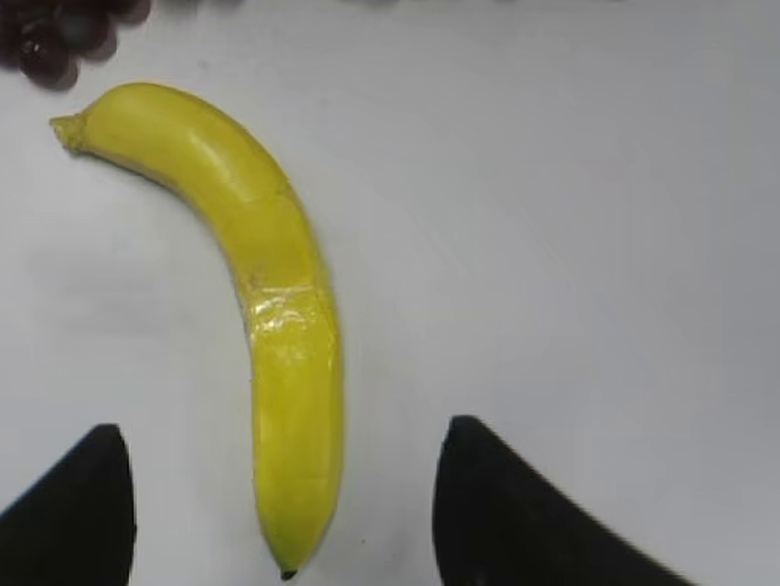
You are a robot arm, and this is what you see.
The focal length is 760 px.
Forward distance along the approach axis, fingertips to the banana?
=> 0.169 meters
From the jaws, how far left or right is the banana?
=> 0.041 meters left
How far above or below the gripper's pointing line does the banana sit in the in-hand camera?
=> 0.025 meters up
